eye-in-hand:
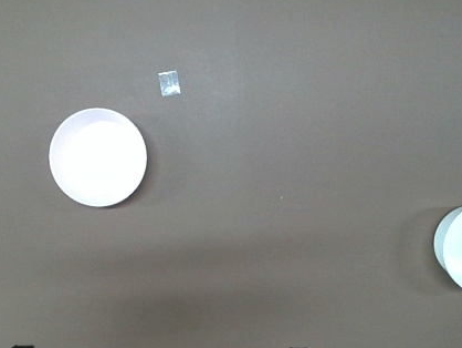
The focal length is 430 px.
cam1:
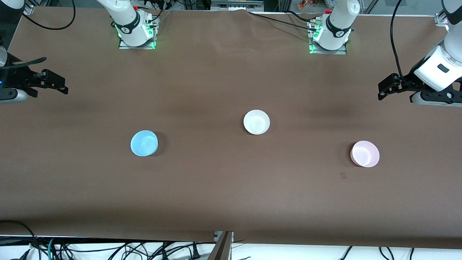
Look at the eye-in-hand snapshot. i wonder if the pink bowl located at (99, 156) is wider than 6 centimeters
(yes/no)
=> Yes
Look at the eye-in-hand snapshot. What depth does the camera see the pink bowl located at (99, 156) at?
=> 56.1 centimeters
